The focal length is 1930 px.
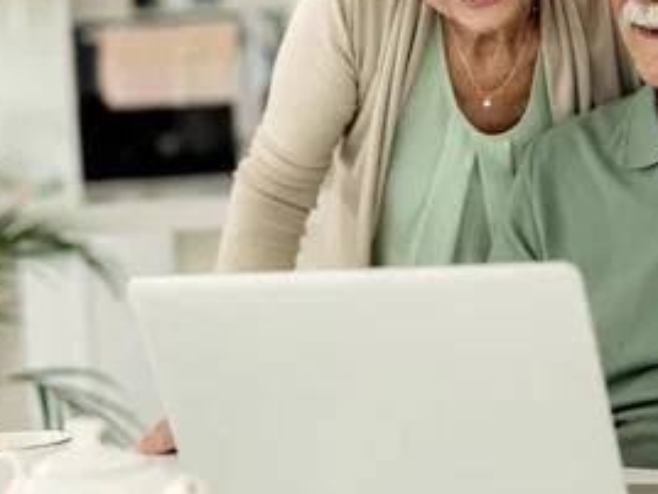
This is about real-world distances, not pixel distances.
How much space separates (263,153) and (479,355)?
1062mm

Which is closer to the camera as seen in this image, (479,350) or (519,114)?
(479,350)

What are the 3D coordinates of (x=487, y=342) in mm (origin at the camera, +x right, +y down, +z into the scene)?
(108, 65, 1312)

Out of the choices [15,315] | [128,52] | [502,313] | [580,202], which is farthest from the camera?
[128,52]

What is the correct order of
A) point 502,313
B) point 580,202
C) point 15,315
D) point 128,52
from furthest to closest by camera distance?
point 128,52
point 15,315
point 580,202
point 502,313

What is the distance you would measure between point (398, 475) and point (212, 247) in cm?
255

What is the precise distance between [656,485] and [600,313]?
37 cm

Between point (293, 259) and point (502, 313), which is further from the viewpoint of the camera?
point (293, 259)

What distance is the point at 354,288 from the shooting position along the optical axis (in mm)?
1330

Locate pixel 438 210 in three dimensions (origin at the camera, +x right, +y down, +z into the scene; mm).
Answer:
(128, -43, 2250)

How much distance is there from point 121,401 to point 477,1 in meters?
2.05

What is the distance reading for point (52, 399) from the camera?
13.5 feet

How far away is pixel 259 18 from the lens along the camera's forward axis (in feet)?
22.4

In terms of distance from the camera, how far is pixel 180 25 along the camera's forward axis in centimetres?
677

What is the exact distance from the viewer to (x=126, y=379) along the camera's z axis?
157 inches

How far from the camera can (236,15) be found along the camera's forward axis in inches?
268

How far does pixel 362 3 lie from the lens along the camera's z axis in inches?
88.9

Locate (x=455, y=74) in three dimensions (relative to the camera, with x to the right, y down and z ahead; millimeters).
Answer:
(149, -203, 2273)

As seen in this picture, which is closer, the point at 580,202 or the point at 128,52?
the point at 580,202

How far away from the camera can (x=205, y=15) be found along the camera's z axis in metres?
6.83

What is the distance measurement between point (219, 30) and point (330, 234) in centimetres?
443

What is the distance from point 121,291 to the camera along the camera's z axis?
13.1ft

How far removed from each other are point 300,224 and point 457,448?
105cm
